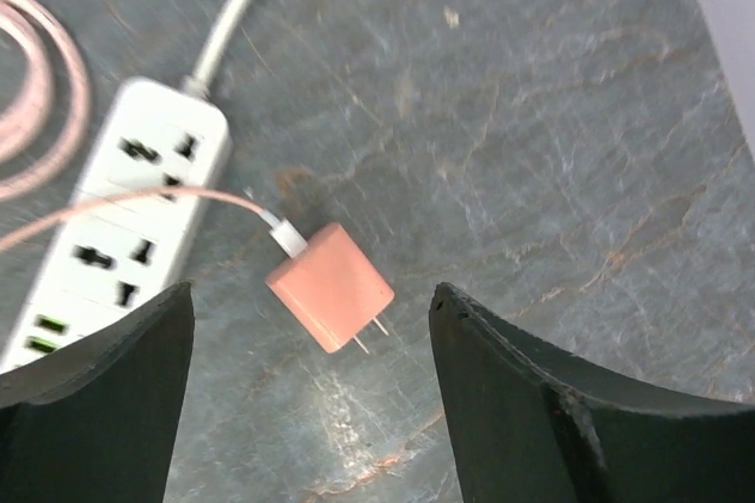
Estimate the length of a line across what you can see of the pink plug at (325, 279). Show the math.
Physical size ≈ 4.4 cm
Edge pixels: (301, 251), (366, 326)
Apparent size = √((366 - 301)² + (326 - 251)²) = 99 px
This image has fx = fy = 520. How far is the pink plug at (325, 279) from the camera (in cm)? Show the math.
Depth = focal length × physical size / apparent size = 520 × 4.4 / 99 = 23.1 cm
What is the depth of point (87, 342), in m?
0.10
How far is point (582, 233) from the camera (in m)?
0.28
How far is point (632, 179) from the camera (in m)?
0.28
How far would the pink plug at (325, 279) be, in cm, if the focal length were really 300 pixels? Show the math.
Depth = focal length × physical size / apparent size = 300 × 4.4 / 99 = 13.3 cm
